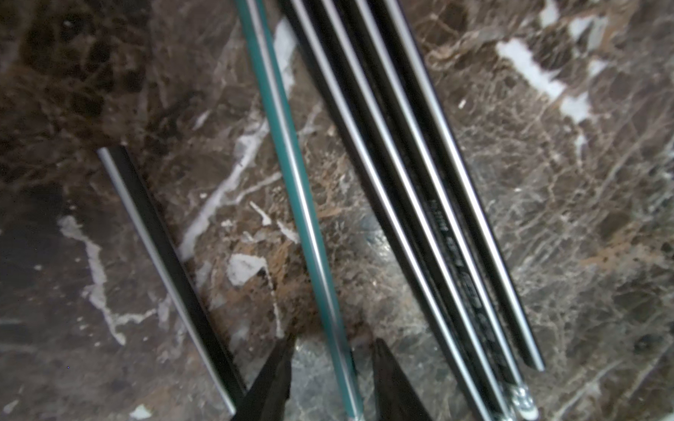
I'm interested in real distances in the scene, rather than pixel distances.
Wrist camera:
Measure how far the spot at pixel column 245, row 212 and the spot at pixel column 360, row 124 are from each other.
Answer:
5cm
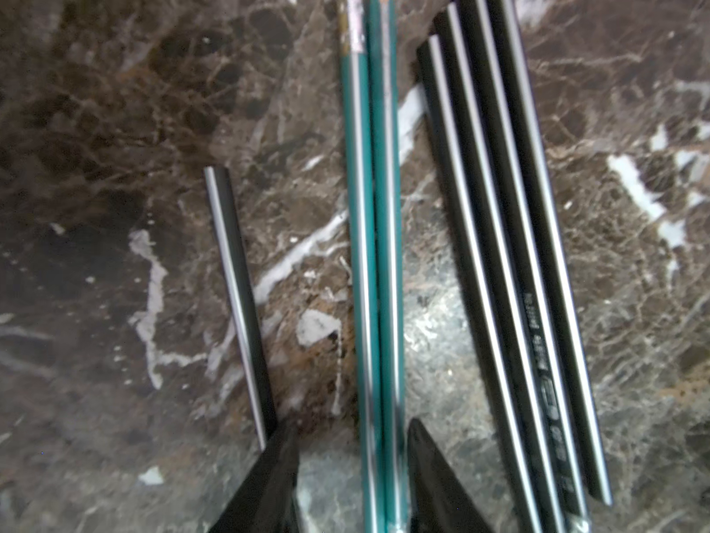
Measure how far the spot at pixel column 111, row 401 and the spot at pixel column 249, row 302 are from each other.
Answer:
5cm
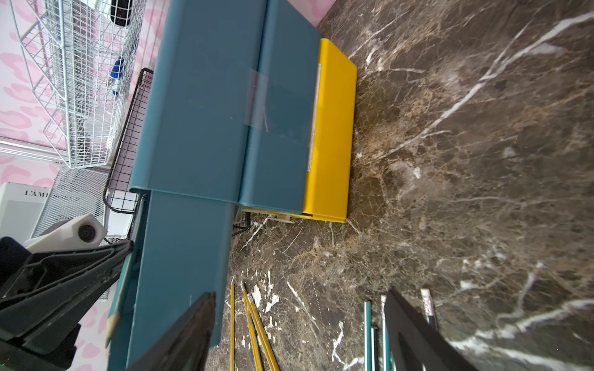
Measure how far the spot at pixel column 439, row 258 and the spot at pixel column 225, row 350 are from each other.
Answer:
48cm
